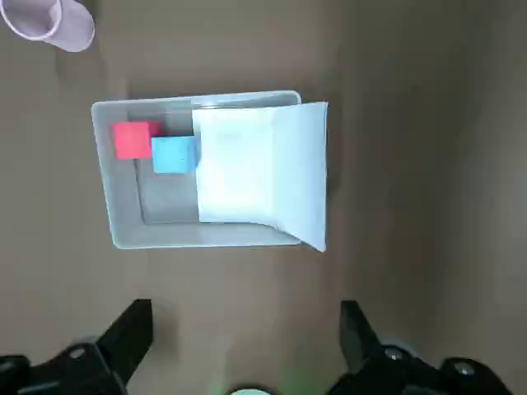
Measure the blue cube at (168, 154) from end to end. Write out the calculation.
Real span ≈ 7.4 cm
Endpoints: (153, 155), (196, 153)
Apparent span = √((196 − 153)² + (155 − 153)²) = 43 px
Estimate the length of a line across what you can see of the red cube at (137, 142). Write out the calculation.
Real span ≈ 6.0 cm
Endpoints: (137, 122), (138, 158)
Apparent span = √((138 − 137)² + (158 − 122)²) = 36 px
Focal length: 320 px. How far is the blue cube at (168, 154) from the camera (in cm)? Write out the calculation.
Depth = focal length × real span / apparent span = 320 × 7.4 / 43 = 55.1 cm
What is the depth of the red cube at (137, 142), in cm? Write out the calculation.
Depth = focal length × real span / apparent span = 320 × 6.0 / 36 = 53.3 cm
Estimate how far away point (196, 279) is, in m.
0.66
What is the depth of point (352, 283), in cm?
64.5
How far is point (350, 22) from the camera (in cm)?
53.6
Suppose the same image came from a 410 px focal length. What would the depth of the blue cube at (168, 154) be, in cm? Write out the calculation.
Depth = focal length × real span / apparent span = 410 × 7.4 / 43 = 70.6 cm
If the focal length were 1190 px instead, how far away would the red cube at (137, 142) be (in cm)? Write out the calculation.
Depth = focal length × real span / apparent span = 1190 × 6.0 / 36 = 198.3 cm
